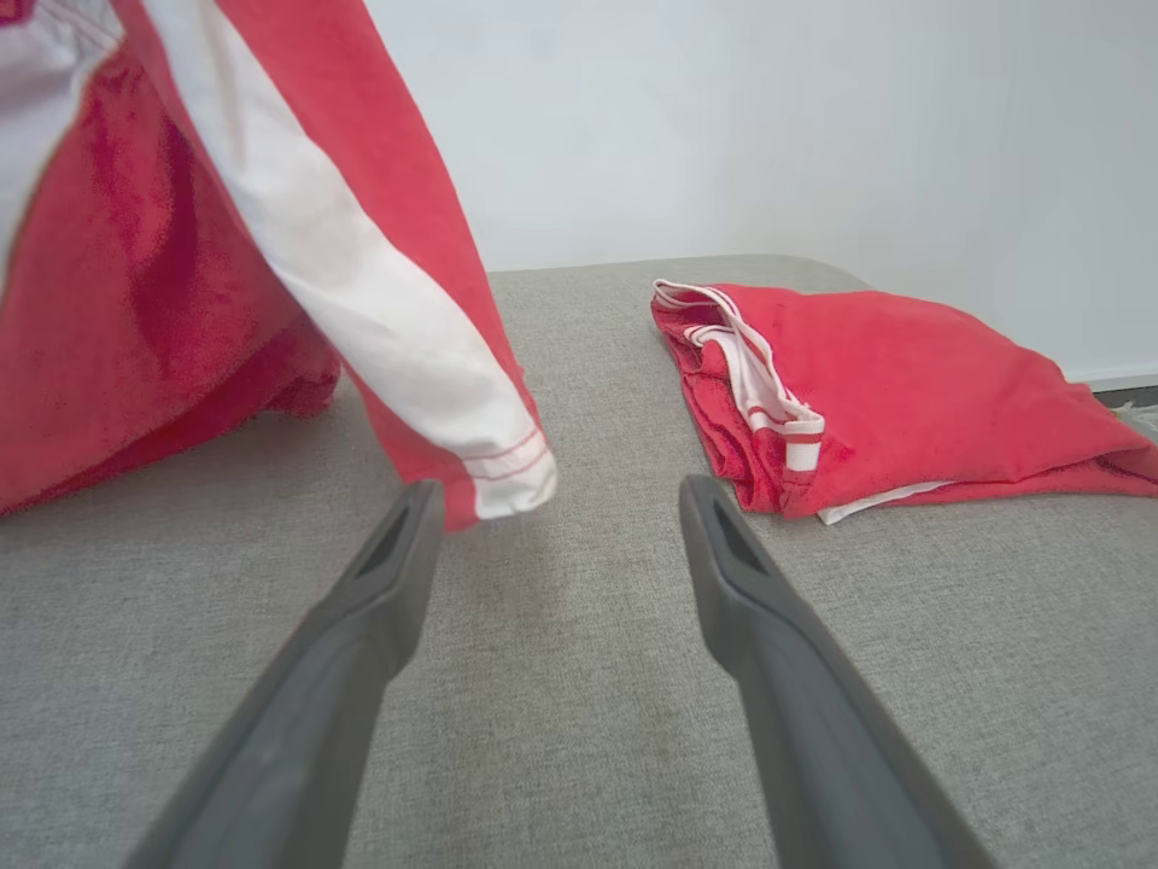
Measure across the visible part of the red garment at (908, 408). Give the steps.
Actual size ≈ 18.8 cm
Opposite edges: (686, 399), (1116, 418)
Apparent size = √((1116 − 686)² + (418 − 399)²) = 430 px
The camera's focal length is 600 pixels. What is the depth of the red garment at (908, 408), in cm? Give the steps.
Distance = focal length × actual size ÷ apparent size = 600 × 18.8 ÷ 430 = 26.2 cm
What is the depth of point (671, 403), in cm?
29.0
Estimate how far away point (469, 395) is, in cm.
13.9
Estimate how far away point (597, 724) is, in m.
0.175
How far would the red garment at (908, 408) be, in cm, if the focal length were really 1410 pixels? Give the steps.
Distance = focal length × actual size ÷ apparent size = 1410 × 18.8 ÷ 430 = 61.6 cm
